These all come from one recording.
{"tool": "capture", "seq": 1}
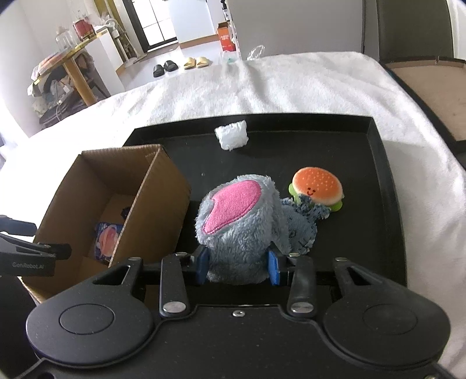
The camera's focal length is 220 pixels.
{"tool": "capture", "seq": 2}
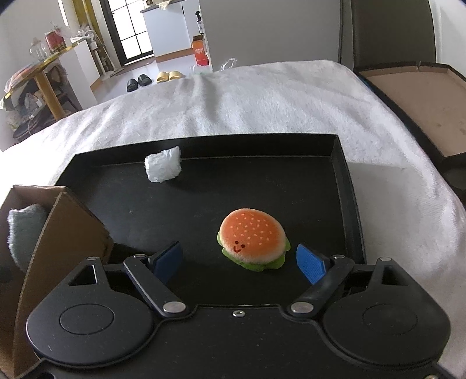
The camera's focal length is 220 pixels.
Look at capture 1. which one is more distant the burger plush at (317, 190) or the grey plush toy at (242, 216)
The burger plush is further.
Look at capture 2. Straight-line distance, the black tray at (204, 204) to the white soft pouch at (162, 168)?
It comes to 7 centimeters.
